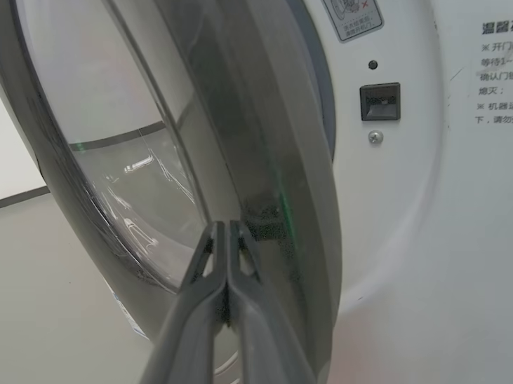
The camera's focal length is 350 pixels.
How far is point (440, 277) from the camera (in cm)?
20.3
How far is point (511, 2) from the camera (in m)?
0.130
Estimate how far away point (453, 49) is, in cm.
15.0
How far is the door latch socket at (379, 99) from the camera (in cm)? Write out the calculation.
Physical size ~ 2.1 cm
Endpoints: (379, 84), (381, 120)
Apparent size = sqrt((381 - 379)**2 + (120 - 84)**2) = 36 px
Distance = focal length * physical size / apparent size = 350 * 2.1 / 36 = 20.4 cm
